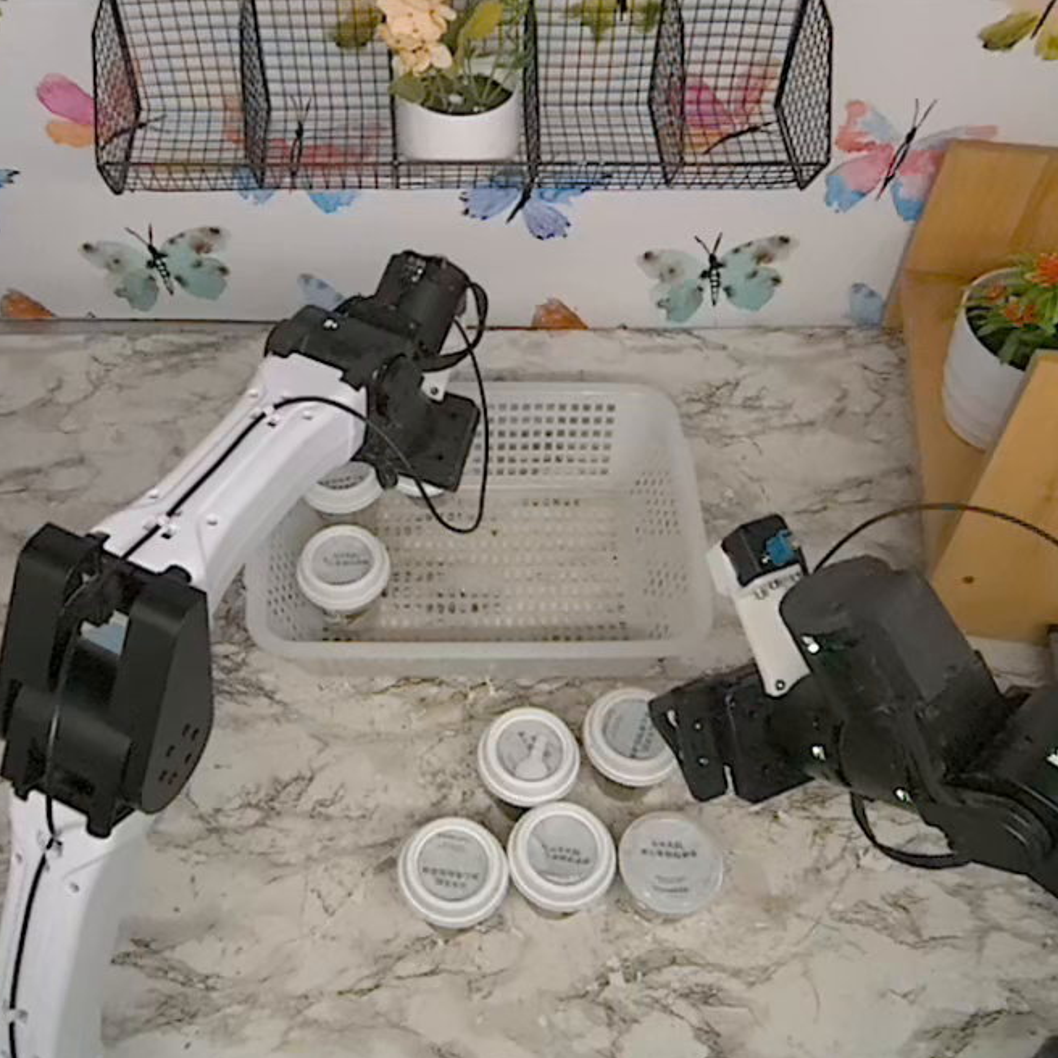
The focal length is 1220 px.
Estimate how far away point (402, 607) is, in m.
1.018
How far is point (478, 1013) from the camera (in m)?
0.824
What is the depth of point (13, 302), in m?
1.251
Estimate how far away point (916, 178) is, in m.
1.126
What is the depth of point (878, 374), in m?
1.200
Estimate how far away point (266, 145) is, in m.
1.007
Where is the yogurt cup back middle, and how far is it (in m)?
(524, 755), 0.871 m
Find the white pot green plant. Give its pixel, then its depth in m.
(1005, 315), 0.943 m
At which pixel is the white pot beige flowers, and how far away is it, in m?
(452, 21), 0.841 m
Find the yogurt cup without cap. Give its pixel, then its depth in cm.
(670, 863), 83.8 cm
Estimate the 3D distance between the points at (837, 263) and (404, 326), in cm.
58.8
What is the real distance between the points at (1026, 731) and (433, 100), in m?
0.610
